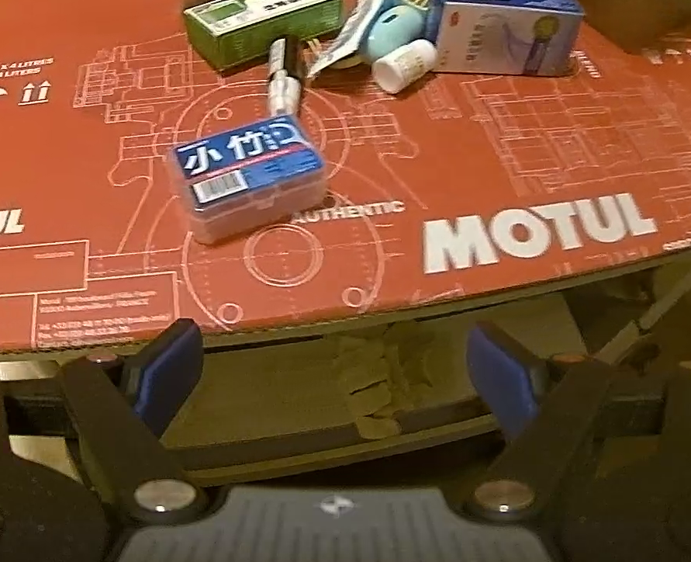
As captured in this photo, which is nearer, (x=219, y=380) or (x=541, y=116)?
(x=541, y=116)

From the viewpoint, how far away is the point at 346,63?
0.400 metres

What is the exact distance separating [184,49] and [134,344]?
9.55 inches

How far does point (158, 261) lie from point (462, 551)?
0.911 feet

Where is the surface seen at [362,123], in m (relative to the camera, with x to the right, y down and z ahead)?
(0.012, -0.105, 0.380)

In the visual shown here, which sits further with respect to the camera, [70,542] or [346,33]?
[346,33]

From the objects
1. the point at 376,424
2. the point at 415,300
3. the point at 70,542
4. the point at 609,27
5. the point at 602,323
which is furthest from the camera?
the point at 602,323

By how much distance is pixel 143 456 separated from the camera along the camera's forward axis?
7.2 cm

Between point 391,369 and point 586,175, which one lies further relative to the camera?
point 391,369

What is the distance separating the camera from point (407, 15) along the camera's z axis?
407 millimetres

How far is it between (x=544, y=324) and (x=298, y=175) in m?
0.549

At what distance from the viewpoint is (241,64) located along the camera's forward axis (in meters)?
0.402

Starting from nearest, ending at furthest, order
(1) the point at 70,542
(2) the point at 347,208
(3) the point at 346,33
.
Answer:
(1) the point at 70,542
(2) the point at 347,208
(3) the point at 346,33

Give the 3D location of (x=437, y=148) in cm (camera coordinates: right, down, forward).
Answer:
(6.1, -8.7, 37.5)

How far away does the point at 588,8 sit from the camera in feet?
1.563

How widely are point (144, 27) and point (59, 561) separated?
455mm

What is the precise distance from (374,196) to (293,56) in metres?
0.124

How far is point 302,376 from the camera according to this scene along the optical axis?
2.273 ft

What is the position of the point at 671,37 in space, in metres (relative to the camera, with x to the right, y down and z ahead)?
(0.344, -0.240, 0.496)

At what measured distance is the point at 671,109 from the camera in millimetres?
432

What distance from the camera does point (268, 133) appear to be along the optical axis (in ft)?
1.067

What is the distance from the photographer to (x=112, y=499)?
0.215 feet

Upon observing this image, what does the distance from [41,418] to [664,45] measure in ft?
1.977
